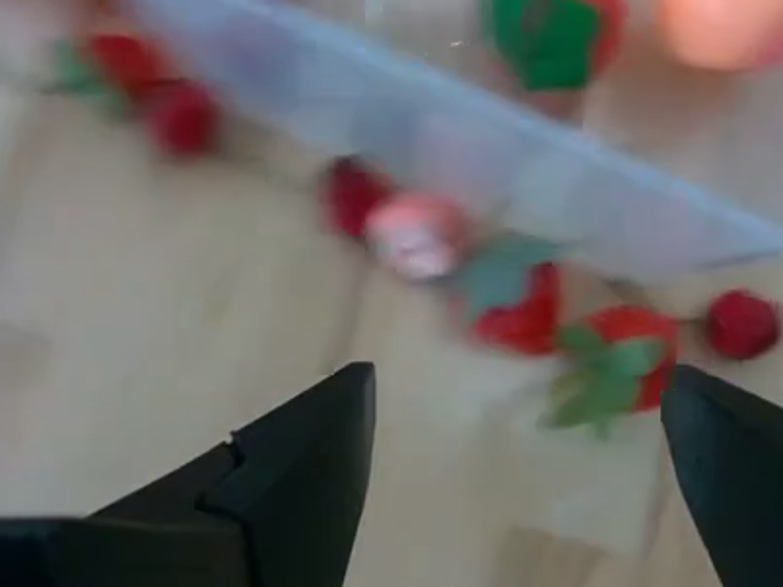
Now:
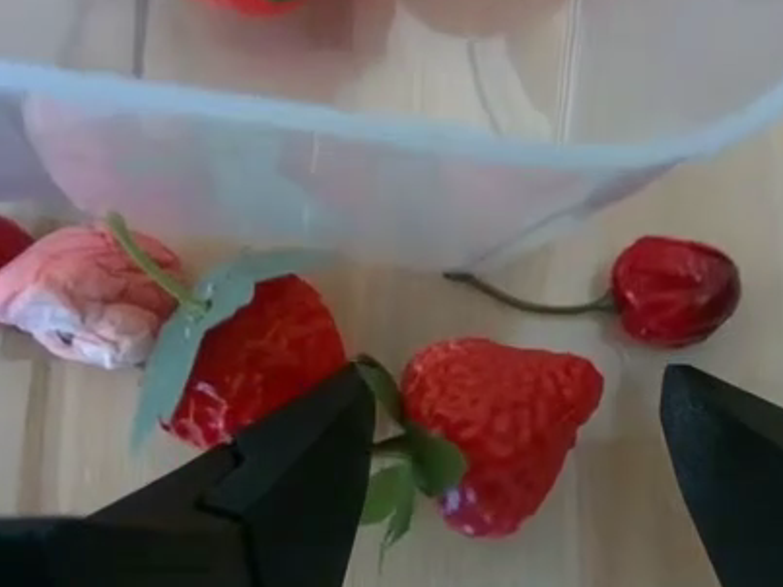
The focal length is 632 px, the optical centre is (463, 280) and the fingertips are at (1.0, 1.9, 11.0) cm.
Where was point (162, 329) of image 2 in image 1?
[471, 262]
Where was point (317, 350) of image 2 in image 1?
[554, 305]
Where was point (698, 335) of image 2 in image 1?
[752, 355]
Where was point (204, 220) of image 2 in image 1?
[495, 203]
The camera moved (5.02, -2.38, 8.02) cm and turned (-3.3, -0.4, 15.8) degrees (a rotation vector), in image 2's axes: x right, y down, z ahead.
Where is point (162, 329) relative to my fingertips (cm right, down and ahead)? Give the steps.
Match in image 1: (471, 262)
Lens distortion: small
With the camera's turn undone = (471, 262) rotated by (3.3, 0.4, -15.8) degrees = (465, 224)
Disparity in x = 465 - 162 = 303 px
Pixels from centre = 465 - 463 = 2 px
Depth = (focal length * move right - pixels from centre * move ahead) / disparity = (632 * 5.02 - 2 * 8.02) / 303 = (3172.64 - 16.04) / 303 = 3156.6 / 303 = 10.4 cm
Right of the camera = (x - centre x) * depth / focal length = (162 - 463) * 10.4 / 632 = -5.0 cm
Down from the camera = (y - centre y) * depth / focal length = (329 - 280) * 10.4 / 632 = 0.8 cm
Offset = (right, down, depth) - fingertips = (-5.0, 0.8, 10.4) - (1.0, 1.9, 11.0) = (-6.0, -1.1, -0.6) cm
Between the fingers? no
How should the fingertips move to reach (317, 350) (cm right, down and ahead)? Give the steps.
Match in image 1: (554, 305)
Lens distortion: small
With the camera's turn undone = (554, 305) rotated by (3.3, 0.4, -15.8) degrees = (557, 243)
Disparity in x = 557 - 317 = 240 px
Pixels from centre = 557 - 463 = 94 px
Depth = (focal length * move right - pixels from centre * move ahead) / disparity = (632 * 5.02 - 94 * 8.02) / 240 = (3172.64 - 753.88) / 240 = 2418.76 / 240 = 10.1 cm
Right of the camera = (x - centre x) * depth / focal length = (317 - 463) * 10.1 / 632 = -2.3 cm
Down from the camera = (y - centre y) * depth / focal length = (350 - 280) * 10.1 / 632 = 1.1 cm
Offset = (right, down, depth) - fingertips = (-2.3, 1.1, 10.1) - (1.0, 1.9, 11.0) = (-3.3, -0.8, -0.9) cm
Between the fingers? maybe
